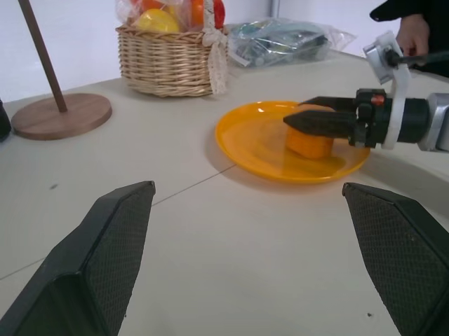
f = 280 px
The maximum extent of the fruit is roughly 54 mm.
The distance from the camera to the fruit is 314 mm.
